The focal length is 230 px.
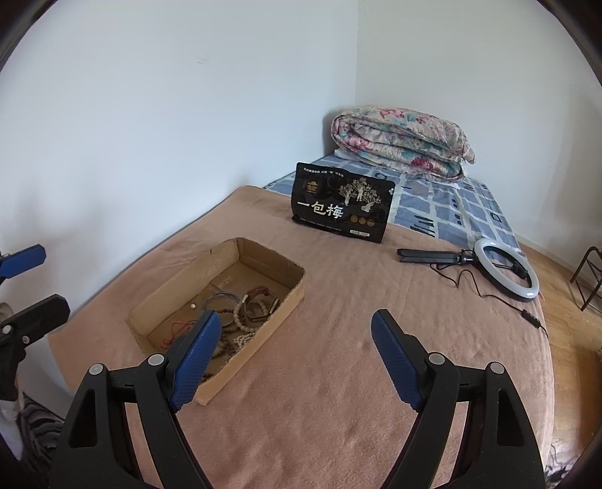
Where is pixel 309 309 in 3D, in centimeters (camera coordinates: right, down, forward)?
(2.3, 9.9, 38.1)

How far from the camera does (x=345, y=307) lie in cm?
38.3

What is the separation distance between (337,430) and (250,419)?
0.11 metres

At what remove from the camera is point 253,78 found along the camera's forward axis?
0.58 m

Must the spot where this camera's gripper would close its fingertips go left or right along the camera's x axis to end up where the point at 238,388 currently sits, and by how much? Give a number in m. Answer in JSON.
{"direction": "left", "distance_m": 0.079}

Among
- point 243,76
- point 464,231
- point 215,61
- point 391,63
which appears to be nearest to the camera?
point 215,61

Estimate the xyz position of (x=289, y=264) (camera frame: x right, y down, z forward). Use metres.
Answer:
(-0.011, 0.024, 0.382)

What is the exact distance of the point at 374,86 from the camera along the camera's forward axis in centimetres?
119.9

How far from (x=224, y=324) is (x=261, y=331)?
0.08 meters

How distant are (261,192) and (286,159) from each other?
11.14 inches

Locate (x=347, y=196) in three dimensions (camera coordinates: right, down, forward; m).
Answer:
(0.116, -0.122, 0.511)

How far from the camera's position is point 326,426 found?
0.23 meters

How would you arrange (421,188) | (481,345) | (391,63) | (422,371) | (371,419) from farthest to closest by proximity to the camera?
(391,63) > (421,188) > (481,345) > (371,419) > (422,371)

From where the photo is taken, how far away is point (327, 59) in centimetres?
87.3

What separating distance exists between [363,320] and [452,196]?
0.84m

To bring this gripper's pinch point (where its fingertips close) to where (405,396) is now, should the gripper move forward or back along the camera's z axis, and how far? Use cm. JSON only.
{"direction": "back", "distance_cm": 6.2}

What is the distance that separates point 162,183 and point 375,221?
51.4 centimetres

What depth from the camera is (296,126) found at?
88.4cm

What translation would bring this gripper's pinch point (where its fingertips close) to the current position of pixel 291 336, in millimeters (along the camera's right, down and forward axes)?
(-9, 95, 208)

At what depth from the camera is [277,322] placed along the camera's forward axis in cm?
32.8

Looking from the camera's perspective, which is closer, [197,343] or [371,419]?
[197,343]

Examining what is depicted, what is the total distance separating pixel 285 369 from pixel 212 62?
0.70 m

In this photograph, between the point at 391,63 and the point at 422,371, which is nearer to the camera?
the point at 422,371

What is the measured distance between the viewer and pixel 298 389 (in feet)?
0.88

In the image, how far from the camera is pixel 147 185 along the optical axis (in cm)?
44.2

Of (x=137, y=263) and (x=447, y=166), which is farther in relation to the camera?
(x=447, y=166)

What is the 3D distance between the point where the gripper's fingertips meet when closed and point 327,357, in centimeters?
21.8
